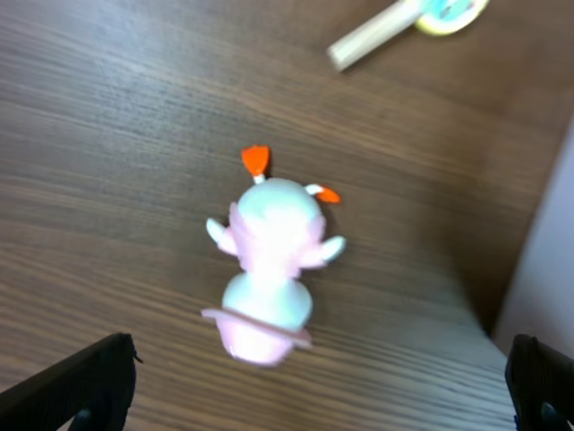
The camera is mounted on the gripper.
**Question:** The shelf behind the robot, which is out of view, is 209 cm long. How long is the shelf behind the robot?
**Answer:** 209 cm

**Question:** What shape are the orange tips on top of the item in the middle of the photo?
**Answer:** They are flared, a bit like little fans or paddles.

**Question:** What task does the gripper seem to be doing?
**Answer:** It seems to be positioned over a small toy on the table, perhaps to pick it up.

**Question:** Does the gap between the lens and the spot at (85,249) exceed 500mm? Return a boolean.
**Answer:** false

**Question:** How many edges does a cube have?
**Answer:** A cube has twelve edges.

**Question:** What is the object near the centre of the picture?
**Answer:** It looks like a small pale pink and white toy figure with orange-tipped tufts on its head.

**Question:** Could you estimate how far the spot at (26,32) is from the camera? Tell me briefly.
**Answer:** 231mm.

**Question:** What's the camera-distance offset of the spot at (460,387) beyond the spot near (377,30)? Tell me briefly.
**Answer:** That's about 59mm.

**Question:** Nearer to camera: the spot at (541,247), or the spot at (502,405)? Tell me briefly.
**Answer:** I'd say the spot at (541,247).

